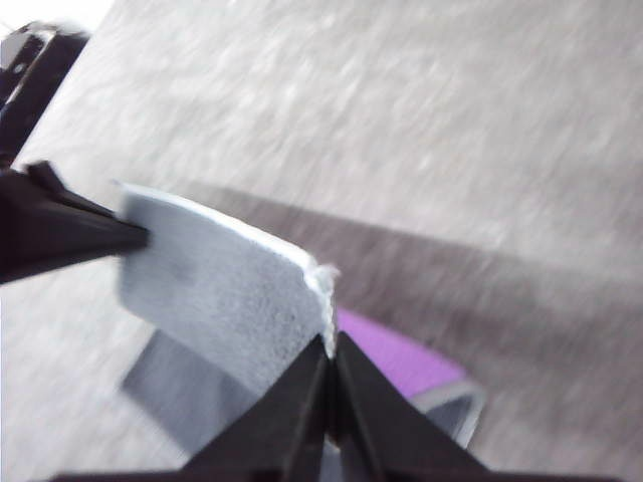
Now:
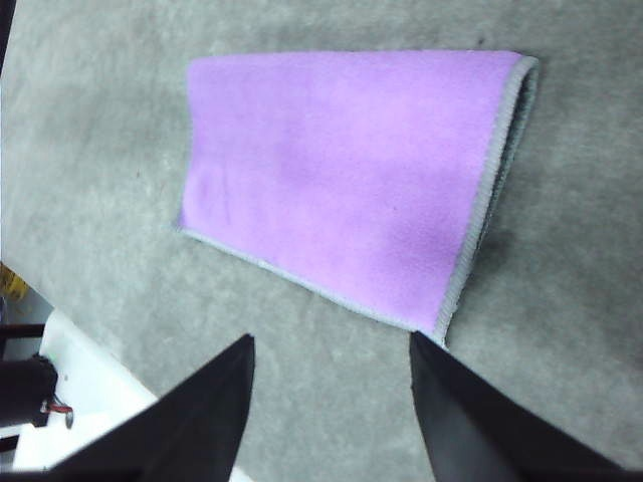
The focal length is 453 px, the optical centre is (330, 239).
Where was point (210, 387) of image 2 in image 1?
on the gripper
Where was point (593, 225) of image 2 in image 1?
out of view
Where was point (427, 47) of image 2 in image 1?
[380, 326]
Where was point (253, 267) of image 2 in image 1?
out of view
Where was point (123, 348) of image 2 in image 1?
out of view
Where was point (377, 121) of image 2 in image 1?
hidden
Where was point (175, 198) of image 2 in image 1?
[112, 380]
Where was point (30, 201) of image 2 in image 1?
out of view
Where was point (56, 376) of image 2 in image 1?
out of view
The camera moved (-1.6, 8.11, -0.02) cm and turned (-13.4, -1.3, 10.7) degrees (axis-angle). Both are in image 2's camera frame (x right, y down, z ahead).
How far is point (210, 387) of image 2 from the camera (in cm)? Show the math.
In image 1: it moves with the camera, so can't triangulate
Estimated depth: about 9.3 cm
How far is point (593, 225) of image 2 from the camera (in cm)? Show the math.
In image 1: out of view, so can't triangulate
Estimated depth: about 17.2 cm
